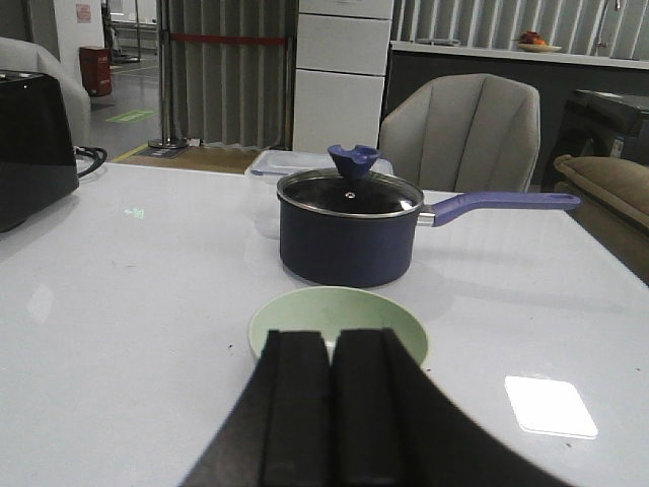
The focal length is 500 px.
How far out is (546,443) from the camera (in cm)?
36.2

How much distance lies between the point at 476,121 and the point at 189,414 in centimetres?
143.6

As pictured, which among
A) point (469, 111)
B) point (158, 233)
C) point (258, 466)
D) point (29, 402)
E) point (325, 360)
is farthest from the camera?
point (469, 111)

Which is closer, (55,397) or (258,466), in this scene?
(258,466)

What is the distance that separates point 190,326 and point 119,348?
0.210 ft

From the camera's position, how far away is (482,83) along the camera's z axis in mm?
1585

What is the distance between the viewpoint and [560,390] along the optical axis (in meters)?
0.419

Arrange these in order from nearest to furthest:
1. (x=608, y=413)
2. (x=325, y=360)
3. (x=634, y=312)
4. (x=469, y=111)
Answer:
1. (x=325, y=360)
2. (x=608, y=413)
3. (x=634, y=312)
4. (x=469, y=111)

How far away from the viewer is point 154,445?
1.100 ft

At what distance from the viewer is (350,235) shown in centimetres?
52.5

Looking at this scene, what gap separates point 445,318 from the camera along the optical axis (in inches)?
20.20

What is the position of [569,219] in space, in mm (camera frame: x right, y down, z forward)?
(412, -20, 836)

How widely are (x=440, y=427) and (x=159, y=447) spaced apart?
30.6 cm

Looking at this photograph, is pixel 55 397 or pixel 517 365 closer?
pixel 55 397

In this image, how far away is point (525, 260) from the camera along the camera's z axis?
0.666m

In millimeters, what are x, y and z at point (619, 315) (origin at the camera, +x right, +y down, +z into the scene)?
(322, 90, 545)

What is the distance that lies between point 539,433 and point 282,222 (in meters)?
0.334

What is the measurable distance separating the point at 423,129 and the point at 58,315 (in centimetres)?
135.2

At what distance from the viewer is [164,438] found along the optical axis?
34.1cm

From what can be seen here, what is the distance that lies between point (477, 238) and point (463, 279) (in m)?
0.144

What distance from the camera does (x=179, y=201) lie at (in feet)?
2.569

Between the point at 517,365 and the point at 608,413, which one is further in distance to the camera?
the point at 517,365

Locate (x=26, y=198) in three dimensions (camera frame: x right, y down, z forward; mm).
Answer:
(-373, -42, 638)
